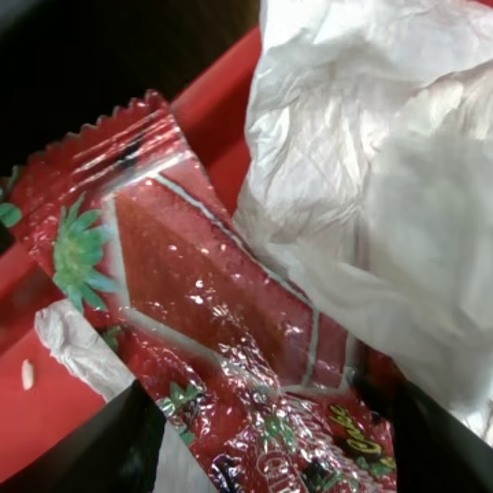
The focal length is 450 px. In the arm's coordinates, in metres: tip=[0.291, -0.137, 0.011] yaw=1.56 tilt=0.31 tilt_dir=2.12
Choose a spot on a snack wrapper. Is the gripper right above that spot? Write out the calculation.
Snack wrapper: pixel (247, 364)
Spot straight below the gripper: (273, 405)
Offset right in the picture ≈ -0.006 m
Offset up in the picture ≈ 0.014 m
Picture right, in the arm's axes = (cos(yaw), sin(yaw)) = (cos(1.56), sin(1.56)) = (0.011, 1.000)
Picture up, in the arm's axes = (-sin(yaw), cos(yaw)) = (-1.000, 0.011)
Move = offset right × picture right + offset up × picture up = -0.006 × (0.011, 1.000) + 0.014 × (-1.000, 0.011) = (-0.014, -0.006) m
New position = tip + move = (0.291, -0.137) + (-0.014, -0.006) = (0.277, -0.143) m
Distance to move = √((-0.014)² + (-0.006)²) = 0.015 m
Lined up (within 0.02 m)? 0.015 < 0.02, so yes
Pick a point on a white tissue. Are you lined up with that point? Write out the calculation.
White tissue: pixel (423, 141)
Spot straight below the gripper: (273, 405)
Offset right in the picture ≈ 0.029 m
Offset up in the picture ≈ 0.055 m
Picture right, in the arm's axes = (cos(yaw), sin(yaw)) = (cos(1.56), sin(1.56)) = (0.011, 1.000)
Picture up, in the arm's axes = (-sin(yaw), cos(yaw)) = (-1.000, 0.011)
Move = offset right × picture right + offset up × picture up = 0.029 × (0.011, 1.000) + 0.055 × (-1.000, 0.011) = (-0.055, 0.030) m
New position = tip + move = (0.291, -0.137) + (-0.055, 0.030) = (0.236, -0.107) m
Distance to move = √((-0.055)² + 0.030²) = 0.063 m
Lined up (within 0.02 m)? 0.063 ≥ 0.02, so no
